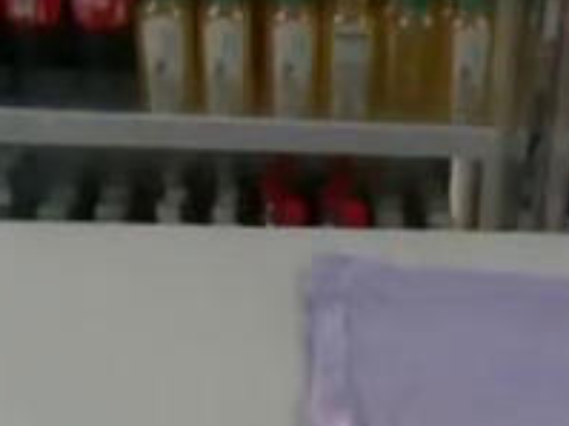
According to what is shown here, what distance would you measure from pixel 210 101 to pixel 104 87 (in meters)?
0.121

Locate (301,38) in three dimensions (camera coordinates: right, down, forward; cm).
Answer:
(2.5, -19.9, 114.7)

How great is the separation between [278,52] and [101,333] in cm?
67.9

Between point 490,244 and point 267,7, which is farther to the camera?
point 267,7

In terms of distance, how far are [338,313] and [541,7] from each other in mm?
652

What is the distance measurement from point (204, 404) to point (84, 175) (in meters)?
0.958

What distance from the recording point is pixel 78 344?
1.675 feet

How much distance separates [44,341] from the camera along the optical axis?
513 mm

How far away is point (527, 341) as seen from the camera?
0.511 meters

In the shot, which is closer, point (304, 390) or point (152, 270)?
point (304, 390)

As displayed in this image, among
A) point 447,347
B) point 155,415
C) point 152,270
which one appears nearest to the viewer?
point 155,415

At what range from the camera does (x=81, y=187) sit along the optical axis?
134.6 centimetres

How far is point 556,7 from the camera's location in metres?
1.038

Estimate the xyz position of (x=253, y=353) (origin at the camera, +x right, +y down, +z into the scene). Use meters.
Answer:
(-0.016, 0.075, 0.508)

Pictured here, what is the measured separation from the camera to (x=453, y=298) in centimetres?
55.2

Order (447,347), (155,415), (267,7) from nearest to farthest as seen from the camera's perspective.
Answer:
(155,415) → (447,347) → (267,7)

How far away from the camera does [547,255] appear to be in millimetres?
635

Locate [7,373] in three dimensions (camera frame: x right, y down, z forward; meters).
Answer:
(-0.135, 0.081, 0.485)

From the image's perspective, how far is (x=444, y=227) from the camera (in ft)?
4.157

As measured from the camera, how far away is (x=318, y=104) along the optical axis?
46.47 inches

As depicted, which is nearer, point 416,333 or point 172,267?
point 416,333

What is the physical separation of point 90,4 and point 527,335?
2.497ft

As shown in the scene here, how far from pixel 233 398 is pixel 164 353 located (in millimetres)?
57
